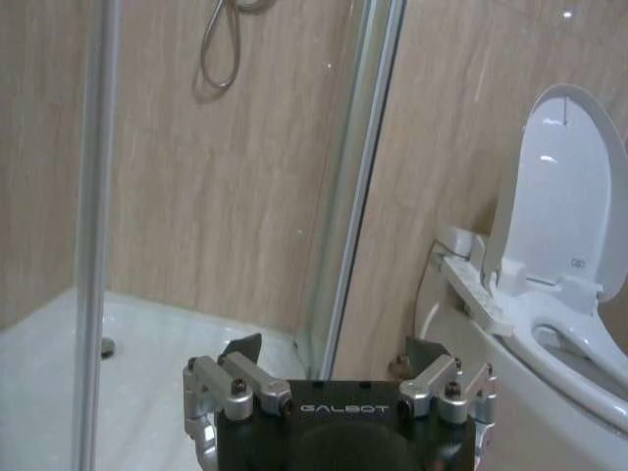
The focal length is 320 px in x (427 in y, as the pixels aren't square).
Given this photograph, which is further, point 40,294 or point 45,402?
point 40,294

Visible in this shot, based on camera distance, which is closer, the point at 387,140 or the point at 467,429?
the point at 467,429

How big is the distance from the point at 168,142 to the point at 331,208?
56.5 cm

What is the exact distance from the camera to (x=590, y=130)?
3.281ft

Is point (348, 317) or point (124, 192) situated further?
point (348, 317)

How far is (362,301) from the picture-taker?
124.0cm

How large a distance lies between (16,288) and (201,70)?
69.4cm

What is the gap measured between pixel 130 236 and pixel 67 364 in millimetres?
347

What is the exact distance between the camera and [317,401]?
14.5 cm

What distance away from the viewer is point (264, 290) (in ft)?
3.837

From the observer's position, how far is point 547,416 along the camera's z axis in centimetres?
71.8

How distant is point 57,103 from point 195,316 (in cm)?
62.9

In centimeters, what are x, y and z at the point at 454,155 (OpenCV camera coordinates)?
(51.1, -23.1, 120.1)

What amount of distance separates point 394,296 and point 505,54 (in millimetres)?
785

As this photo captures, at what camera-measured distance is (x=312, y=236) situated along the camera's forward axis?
116.4cm

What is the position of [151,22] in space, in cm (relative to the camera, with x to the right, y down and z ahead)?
(-52.4, -50.7, 100.1)

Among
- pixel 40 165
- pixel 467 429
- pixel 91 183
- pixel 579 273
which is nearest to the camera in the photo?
pixel 467 429

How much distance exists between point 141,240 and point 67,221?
215 millimetres

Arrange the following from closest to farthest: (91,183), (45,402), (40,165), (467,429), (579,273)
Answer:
(467,429) → (91,183) → (45,402) → (40,165) → (579,273)

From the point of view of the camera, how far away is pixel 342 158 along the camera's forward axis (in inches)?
36.19

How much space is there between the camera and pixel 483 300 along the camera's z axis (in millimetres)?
842

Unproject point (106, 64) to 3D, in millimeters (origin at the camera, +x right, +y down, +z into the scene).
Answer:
(-243, -149, 366)

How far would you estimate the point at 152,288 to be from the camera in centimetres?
112.5
